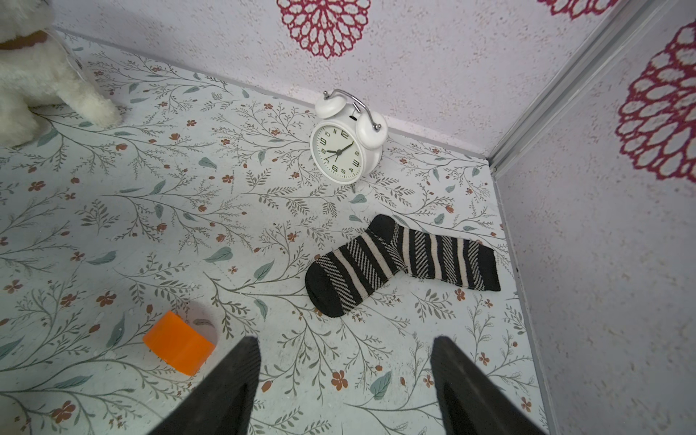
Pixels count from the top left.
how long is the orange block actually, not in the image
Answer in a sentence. It comes to about 0.061 meters.
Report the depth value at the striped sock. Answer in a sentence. The striped sock sits about 0.337 meters away.
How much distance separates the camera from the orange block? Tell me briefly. 0.240 meters.
